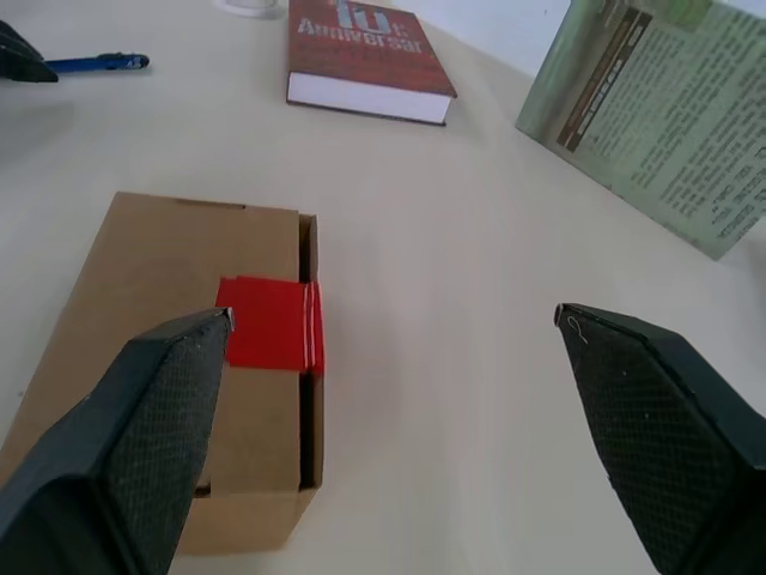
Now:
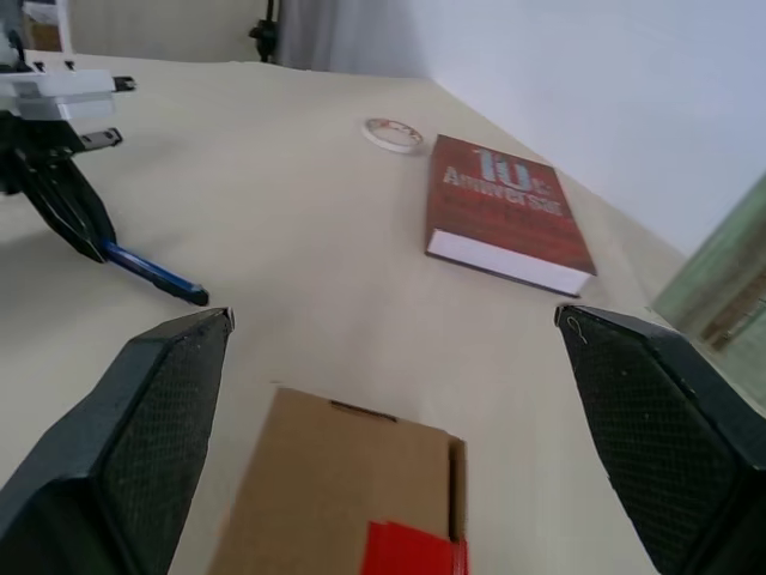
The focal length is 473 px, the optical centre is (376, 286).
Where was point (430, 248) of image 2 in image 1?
[290, 96]
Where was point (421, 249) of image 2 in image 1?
[283, 99]
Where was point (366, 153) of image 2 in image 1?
[216, 20]
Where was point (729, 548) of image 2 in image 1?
on the gripper
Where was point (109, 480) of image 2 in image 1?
on the gripper
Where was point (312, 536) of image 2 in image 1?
[162, 294]
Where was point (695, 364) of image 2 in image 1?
on the gripper
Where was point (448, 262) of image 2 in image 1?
[311, 108]
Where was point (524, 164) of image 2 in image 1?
[383, 12]
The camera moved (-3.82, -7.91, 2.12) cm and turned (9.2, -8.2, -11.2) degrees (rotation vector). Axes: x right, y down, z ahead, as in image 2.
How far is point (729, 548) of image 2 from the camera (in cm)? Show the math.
Match in image 1: it moves with the camera, so can't triangulate
Depth by eye ≈ 5.8 cm
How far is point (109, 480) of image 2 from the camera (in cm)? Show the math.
Match in image 1: it moves with the camera, so can't triangulate
Depth by eye ≈ 5.5 cm
